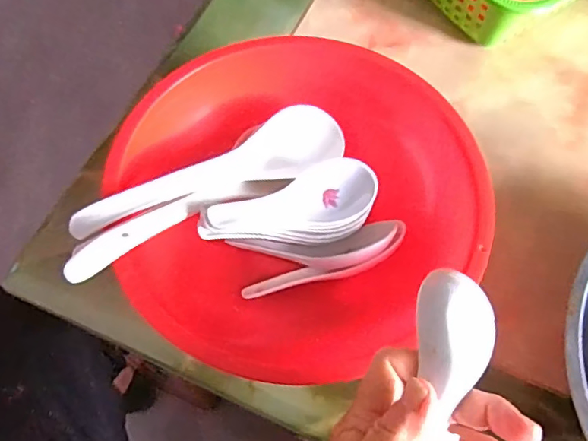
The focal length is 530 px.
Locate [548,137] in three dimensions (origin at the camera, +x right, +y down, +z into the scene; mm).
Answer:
(225, -74, 465)

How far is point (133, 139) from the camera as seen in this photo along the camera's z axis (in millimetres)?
361

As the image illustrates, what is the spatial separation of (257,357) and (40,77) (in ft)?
3.482

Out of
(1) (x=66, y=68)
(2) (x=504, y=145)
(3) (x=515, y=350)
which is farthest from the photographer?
(1) (x=66, y=68)

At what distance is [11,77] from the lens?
115.2cm

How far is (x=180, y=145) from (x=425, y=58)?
0.833 ft

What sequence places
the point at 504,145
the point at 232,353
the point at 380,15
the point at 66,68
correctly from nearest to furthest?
the point at 232,353, the point at 504,145, the point at 380,15, the point at 66,68

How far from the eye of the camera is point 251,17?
510 millimetres

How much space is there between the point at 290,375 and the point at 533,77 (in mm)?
368

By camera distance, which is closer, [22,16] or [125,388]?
[125,388]

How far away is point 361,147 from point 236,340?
175 millimetres

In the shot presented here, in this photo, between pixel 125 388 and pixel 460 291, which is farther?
pixel 125 388

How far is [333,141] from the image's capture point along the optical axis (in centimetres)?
40.8

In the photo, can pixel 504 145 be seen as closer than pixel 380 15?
Yes

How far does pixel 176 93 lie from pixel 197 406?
0.574 m

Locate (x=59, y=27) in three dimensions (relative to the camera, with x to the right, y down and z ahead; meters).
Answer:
(-0.516, -0.424, 1.158)

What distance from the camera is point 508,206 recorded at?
0.434 m

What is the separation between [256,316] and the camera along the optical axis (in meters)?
0.359

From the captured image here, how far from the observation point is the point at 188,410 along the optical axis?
804 mm

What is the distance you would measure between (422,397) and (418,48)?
375mm

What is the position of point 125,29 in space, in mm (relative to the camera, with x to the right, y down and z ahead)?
(-375, -426, 1171)

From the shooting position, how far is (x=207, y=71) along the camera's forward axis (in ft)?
1.261

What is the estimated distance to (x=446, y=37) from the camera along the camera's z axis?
1.693ft
